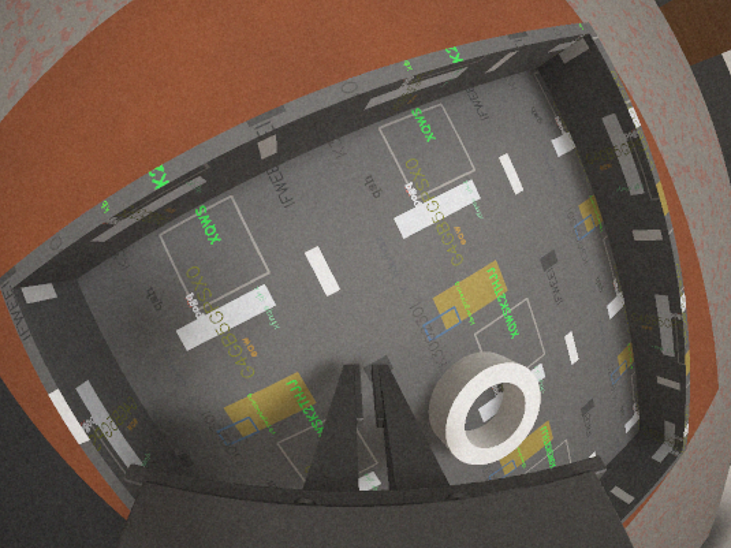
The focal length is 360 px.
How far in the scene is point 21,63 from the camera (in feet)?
0.324

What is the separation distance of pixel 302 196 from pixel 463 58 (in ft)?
0.260

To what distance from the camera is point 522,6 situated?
0.159 m

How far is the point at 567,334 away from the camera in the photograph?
0.558 feet

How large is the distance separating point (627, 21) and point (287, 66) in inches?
11.08

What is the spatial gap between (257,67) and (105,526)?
64.2 centimetres

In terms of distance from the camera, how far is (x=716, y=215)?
22.0 centimetres

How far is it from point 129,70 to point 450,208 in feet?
0.520

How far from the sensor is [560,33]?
111 millimetres

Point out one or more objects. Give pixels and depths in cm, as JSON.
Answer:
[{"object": "tray", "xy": [379, 268], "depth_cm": 14.4}]

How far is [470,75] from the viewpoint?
126 mm

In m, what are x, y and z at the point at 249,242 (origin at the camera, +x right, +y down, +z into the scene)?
(-0.045, -0.012, 0.132)

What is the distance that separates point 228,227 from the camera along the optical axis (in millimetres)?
130

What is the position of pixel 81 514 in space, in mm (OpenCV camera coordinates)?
(-410, 365, 321)

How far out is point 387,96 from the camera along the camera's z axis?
10.9 cm
